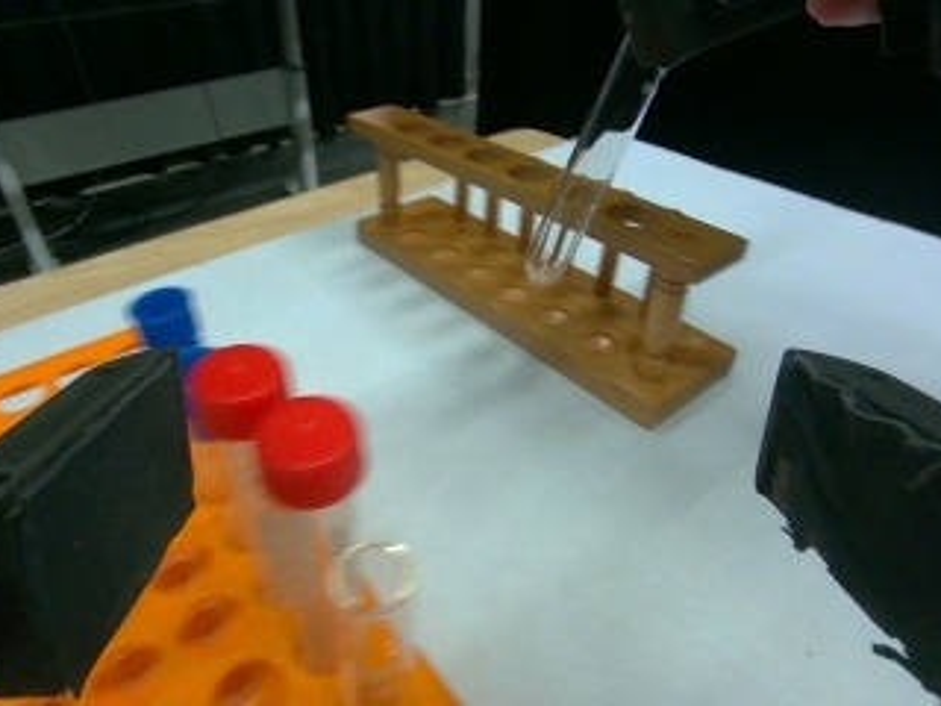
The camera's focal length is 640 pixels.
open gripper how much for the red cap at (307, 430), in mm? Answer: 18 mm
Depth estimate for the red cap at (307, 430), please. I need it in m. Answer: 0.12 m
